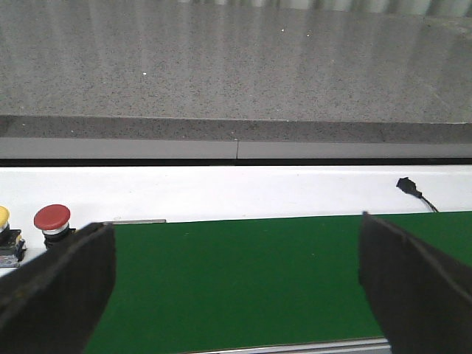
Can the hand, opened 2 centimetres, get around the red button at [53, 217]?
no

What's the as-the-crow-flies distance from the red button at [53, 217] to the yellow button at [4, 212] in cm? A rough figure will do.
I'd say 6 centimetres.

